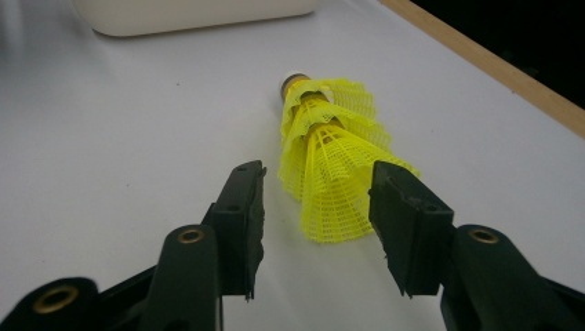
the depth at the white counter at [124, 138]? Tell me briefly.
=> About 196 mm from the camera.
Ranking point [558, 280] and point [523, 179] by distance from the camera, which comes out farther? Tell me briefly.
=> My answer is point [523, 179].
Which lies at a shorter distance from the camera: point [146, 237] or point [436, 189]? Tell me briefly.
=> Point [146, 237] is closer.
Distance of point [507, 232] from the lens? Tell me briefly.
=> Approximately 190 mm.
